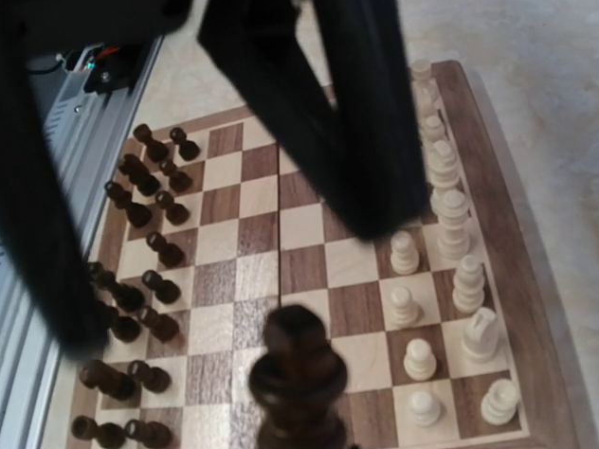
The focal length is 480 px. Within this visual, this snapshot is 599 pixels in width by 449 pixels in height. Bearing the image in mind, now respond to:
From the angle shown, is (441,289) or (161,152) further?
(161,152)

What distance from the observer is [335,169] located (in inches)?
3.31

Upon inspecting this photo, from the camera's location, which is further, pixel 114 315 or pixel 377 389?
pixel 114 315

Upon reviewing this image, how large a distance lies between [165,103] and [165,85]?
0.099ft

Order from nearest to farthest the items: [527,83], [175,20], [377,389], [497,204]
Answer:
[175,20], [377,389], [497,204], [527,83]

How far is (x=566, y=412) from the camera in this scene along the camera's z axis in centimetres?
20.4

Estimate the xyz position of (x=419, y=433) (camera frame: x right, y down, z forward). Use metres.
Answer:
(0.058, 0.101, 0.220)

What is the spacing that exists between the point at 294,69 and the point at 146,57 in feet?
1.568

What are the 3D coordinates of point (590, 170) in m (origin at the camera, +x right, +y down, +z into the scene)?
(0.195, -0.036, 0.294)

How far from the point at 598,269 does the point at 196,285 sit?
247mm

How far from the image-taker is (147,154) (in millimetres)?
387

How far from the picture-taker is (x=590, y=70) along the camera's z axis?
0.338 m

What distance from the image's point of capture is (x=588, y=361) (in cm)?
23.5

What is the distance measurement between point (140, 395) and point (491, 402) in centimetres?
19.6

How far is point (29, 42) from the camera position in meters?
0.093

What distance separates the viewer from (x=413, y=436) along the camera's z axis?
0.219 m

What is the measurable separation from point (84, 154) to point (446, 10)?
37.7cm

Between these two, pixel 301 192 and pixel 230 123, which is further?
pixel 230 123

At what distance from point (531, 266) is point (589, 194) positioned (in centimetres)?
8.3

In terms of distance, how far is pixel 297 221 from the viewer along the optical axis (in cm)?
30.8

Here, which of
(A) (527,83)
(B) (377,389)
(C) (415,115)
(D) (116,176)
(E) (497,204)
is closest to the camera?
(C) (415,115)

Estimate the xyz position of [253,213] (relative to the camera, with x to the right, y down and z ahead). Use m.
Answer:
(-0.031, -0.007, 0.321)

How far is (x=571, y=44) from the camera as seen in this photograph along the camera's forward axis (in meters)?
0.358
